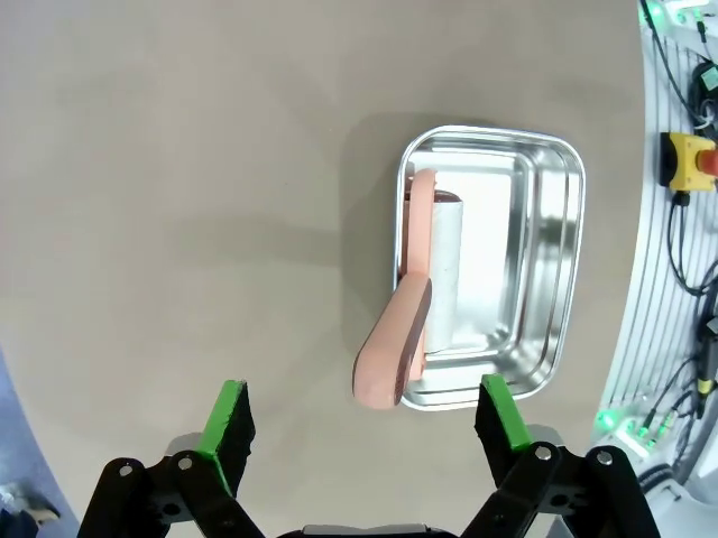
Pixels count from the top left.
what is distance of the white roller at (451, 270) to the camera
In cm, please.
25.2cm, roughly.
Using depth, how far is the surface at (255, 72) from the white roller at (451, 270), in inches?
I get 7.2in.
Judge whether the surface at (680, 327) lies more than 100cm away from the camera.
no
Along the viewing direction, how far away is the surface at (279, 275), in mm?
Maybe 283mm.
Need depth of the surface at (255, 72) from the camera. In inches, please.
About 9.5in from the camera.
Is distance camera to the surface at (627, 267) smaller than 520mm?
yes
